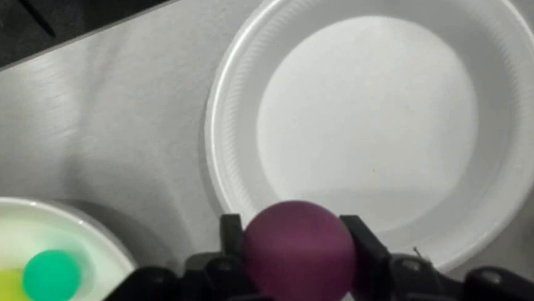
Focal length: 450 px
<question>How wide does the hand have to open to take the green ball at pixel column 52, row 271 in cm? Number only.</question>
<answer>4</answer>
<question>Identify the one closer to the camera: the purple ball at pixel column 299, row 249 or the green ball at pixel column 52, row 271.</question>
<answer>purple ball</answer>
